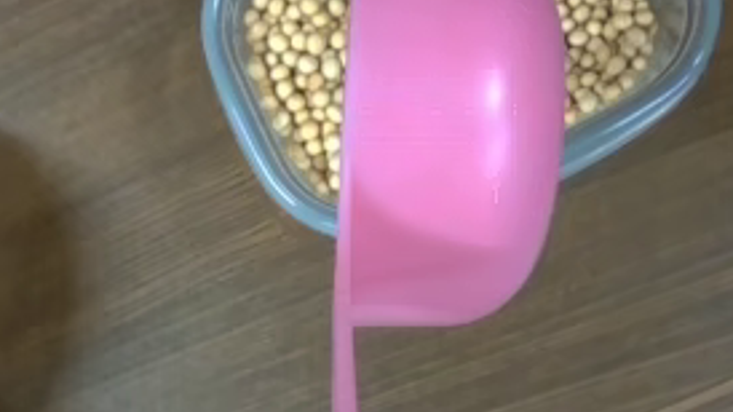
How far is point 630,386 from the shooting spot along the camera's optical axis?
340 mm

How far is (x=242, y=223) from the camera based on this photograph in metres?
0.356

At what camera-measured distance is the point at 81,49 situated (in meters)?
0.365

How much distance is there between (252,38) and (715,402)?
22.3 cm

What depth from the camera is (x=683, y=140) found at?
34.2 centimetres

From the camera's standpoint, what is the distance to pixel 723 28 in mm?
342

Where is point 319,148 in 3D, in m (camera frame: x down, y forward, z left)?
(-0.019, 0.292, 0.016)

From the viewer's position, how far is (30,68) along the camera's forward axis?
36.6cm

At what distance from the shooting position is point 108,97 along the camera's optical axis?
1.190ft

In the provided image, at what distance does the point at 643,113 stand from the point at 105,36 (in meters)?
0.221

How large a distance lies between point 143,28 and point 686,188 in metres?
0.230

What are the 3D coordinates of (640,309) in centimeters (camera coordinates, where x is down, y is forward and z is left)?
(4.0, 34.1, -10.7)

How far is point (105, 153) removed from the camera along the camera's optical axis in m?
0.362

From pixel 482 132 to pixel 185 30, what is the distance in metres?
0.263

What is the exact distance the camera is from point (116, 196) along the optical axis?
360 millimetres

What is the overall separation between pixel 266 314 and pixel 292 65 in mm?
110

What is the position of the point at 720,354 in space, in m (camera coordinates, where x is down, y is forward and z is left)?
(0.058, 0.337, -0.137)
